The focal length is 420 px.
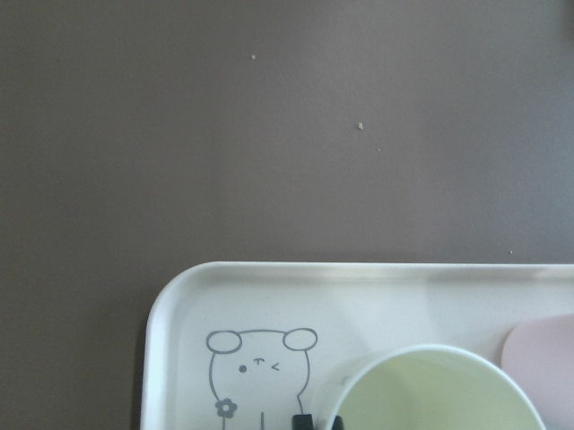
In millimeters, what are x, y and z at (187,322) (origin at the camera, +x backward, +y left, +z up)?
(-220, 52, -55)

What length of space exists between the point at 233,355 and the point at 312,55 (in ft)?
0.62

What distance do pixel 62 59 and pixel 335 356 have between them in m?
0.23

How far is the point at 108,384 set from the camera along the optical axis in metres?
0.21

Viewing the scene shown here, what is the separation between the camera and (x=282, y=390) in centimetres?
22.3

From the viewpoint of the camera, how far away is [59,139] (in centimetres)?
22.7

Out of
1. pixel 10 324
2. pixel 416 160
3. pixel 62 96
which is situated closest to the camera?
pixel 10 324

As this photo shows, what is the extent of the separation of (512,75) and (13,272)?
339mm

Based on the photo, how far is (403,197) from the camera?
26.2 cm

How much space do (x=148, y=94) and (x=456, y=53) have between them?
0.693ft

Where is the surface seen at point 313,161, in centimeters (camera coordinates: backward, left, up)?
(-25.5, -1.6, 3.4)

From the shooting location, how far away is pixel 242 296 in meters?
0.23

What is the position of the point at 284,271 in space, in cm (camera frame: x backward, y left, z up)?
(-23.4, 0.2, -3.1)

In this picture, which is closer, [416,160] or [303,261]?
[303,261]

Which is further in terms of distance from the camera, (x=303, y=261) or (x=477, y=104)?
(x=477, y=104)

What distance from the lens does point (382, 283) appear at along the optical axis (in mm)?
246

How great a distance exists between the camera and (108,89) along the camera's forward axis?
0.782 feet

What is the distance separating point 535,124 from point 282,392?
25.1cm

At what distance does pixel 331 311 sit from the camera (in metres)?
0.24

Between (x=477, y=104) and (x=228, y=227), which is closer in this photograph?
(x=228, y=227)

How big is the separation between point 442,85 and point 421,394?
19.9cm

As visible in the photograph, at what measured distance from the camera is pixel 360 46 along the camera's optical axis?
0.28 meters

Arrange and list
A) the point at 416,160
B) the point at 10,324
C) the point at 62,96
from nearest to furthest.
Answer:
the point at 10,324, the point at 62,96, the point at 416,160
